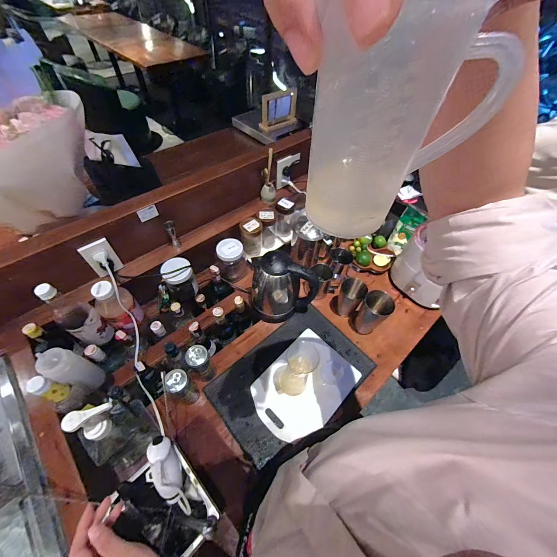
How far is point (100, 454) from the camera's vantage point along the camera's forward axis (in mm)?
510

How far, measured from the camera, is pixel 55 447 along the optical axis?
516mm

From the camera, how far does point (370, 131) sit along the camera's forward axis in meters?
0.089

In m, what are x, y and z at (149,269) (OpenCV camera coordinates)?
(-0.403, -0.025, 0.798)

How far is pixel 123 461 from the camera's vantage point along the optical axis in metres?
0.601

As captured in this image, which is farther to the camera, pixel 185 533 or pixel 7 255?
pixel 7 255

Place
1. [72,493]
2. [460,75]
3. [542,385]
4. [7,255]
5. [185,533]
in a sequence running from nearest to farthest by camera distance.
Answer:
[460,75] < [542,385] < [72,493] < [185,533] < [7,255]

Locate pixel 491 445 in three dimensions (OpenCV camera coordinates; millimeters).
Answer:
(157, 123, 187)

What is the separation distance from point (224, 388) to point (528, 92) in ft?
2.512

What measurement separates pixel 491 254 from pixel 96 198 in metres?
1.212

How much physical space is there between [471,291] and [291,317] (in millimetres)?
652

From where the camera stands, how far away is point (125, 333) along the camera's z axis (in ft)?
2.388

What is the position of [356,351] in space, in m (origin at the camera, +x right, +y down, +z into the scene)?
(0.244, 0.229, 0.797)

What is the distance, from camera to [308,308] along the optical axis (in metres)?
0.871

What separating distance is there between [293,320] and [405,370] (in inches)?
34.52

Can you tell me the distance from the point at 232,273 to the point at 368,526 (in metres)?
0.799

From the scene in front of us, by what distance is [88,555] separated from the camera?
30.0cm

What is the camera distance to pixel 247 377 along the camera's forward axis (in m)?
0.730

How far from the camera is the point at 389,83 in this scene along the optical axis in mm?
78

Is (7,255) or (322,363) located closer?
(322,363)

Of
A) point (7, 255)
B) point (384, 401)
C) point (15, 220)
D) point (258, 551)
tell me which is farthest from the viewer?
point (384, 401)

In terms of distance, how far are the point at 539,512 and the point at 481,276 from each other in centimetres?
16.3

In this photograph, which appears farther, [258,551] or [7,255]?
[7,255]
